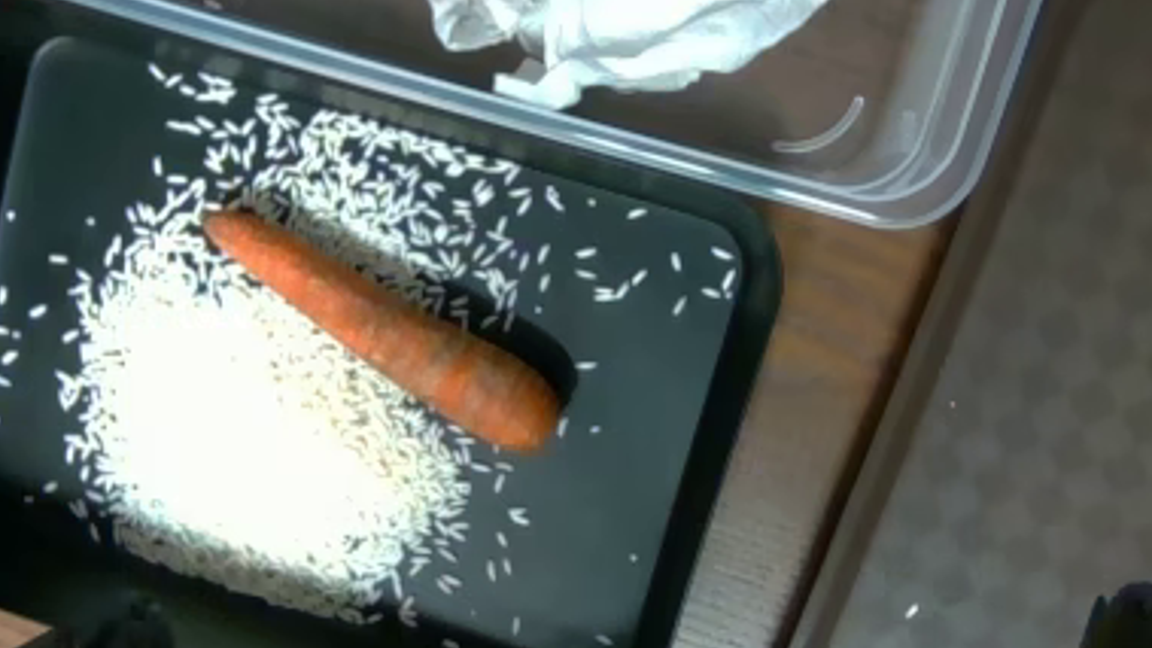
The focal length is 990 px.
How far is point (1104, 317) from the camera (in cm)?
30.6
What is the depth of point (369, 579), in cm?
33.6
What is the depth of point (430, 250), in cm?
32.4
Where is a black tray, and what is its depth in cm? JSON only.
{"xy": [31, 104], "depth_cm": 33.3}
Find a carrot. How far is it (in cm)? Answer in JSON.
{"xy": [451, 369], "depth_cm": 30.0}
